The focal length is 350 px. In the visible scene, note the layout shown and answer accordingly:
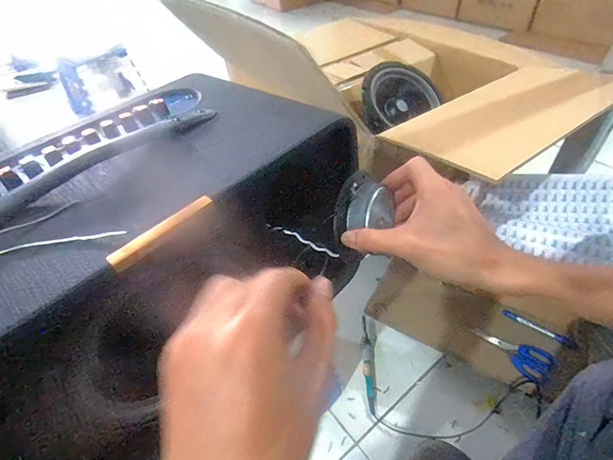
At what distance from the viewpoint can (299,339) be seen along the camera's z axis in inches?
6.87

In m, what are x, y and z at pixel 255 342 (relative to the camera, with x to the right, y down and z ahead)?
(-0.023, 0.050, 0.157)

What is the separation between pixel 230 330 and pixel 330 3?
2.839 metres

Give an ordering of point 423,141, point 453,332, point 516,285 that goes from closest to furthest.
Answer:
point 516,285, point 453,332, point 423,141

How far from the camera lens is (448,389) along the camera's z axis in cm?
70.8

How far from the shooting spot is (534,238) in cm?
58.8

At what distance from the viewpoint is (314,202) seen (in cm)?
37.3

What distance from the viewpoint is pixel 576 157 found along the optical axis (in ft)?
2.521

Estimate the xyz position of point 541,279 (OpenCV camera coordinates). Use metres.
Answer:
(0.180, 0.038, 0.272)

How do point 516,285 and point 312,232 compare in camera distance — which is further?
point 312,232

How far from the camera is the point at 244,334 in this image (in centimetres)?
15.5

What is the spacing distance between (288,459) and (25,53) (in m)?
2.818

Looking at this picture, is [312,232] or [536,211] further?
[536,211]

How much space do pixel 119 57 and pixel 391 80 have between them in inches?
47.43

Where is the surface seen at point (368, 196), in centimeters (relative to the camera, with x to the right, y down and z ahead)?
(5.8, -3.2, 33.3)

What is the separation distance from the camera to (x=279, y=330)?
0.167m

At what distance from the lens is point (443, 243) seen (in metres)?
0.287

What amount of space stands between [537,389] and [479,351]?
0.340 ft

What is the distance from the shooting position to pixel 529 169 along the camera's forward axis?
2.714 ft

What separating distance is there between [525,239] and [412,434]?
1.314 ft

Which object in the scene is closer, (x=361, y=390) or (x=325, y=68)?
(x=361, y=390)

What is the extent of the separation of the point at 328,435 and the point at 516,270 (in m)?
0.538

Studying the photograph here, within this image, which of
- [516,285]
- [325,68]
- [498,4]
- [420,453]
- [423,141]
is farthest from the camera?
[498,4]
